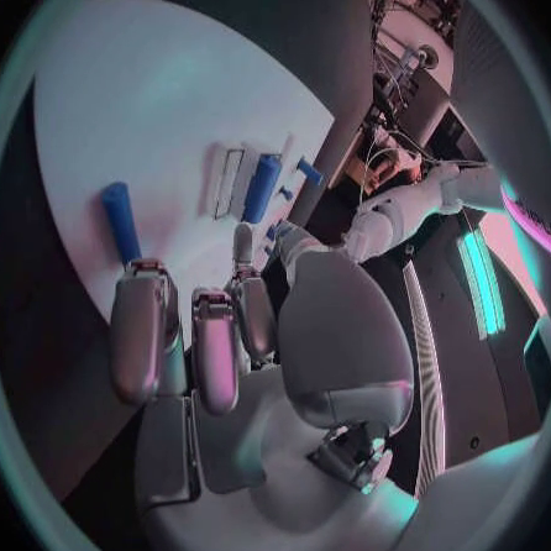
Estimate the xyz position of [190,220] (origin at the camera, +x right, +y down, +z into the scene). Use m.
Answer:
(-0.075, -0.039, 0.132)

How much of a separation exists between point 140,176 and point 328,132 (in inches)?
13.32

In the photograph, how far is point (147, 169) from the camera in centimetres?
7.3

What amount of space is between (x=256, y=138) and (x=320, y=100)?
0.14 meters

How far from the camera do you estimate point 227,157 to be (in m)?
0.11

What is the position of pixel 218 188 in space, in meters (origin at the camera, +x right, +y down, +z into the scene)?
(-0.047, -0.057, 0.125)

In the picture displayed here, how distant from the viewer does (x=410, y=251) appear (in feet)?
8.41

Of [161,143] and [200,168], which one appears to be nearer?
[161,143]

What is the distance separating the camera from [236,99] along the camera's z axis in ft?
0.30

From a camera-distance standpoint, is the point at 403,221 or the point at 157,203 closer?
the point at 157,203

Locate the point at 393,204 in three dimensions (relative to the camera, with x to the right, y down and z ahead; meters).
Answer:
(0.276, -0.132, 0.317)

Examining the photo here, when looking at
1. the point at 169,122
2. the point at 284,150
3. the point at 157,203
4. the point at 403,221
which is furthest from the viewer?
the point at 403,221

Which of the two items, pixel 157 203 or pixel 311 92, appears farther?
pixel 311 92

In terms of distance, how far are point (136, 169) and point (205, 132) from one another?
0.166 feet

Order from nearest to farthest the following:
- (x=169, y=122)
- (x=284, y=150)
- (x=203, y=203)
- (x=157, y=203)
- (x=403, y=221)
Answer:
(x=169, y=122)
(x=157, y=203)
(x=203, y=203)
(x=284, y=150)
(x=403, y=221)

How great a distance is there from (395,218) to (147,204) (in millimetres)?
430

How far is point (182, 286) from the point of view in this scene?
17.2cm

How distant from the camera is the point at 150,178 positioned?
7.8cm

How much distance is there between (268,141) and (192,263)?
135 millimetres

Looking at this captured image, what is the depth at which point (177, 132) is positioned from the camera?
0.248 ft

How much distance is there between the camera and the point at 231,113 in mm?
98

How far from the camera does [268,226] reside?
315mm

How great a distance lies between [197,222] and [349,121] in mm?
464
